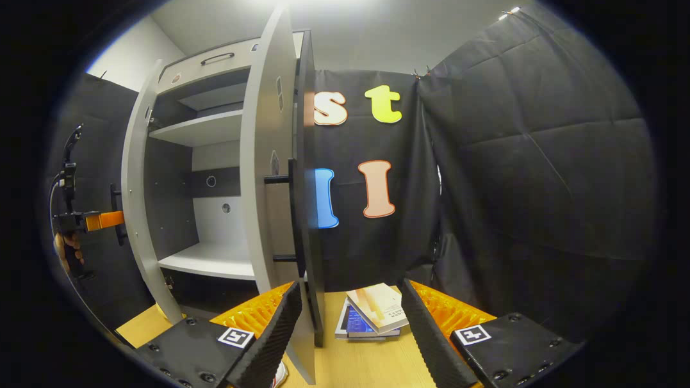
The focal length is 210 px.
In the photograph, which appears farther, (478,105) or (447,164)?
(447,164)

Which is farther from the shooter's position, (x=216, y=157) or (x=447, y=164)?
(x=447, y=164)

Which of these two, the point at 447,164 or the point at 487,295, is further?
the point at 447,164

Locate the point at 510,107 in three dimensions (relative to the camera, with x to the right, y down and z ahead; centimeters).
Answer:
(49.5, -29.9, 41.1)

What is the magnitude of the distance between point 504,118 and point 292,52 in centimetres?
61.5

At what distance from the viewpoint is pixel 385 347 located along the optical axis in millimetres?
442

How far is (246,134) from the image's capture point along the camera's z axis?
164 millimetres

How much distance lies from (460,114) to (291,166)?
30.93 inches

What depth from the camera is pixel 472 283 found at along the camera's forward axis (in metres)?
0.706

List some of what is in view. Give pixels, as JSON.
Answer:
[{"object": "light wooden floor", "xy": [355, 372]}]

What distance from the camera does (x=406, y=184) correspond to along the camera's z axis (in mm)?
989

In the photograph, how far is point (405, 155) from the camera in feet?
3.239

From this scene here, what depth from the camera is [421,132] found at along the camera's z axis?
976 millimetres

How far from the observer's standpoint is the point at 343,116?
3.133ft

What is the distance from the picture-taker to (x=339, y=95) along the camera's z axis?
95.3cm

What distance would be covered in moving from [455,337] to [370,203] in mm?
906

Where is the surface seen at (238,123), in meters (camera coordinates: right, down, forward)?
(-0.304, -0.228, 0.492)

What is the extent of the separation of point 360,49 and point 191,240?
1.445m
